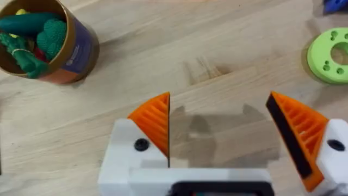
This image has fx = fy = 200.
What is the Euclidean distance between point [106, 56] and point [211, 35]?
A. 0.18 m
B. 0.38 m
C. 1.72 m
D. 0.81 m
A
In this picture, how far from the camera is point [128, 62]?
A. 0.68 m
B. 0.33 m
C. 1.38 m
B
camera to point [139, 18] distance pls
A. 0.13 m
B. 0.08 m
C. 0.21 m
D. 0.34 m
D
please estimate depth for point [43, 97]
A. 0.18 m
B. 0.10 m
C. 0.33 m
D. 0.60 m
C
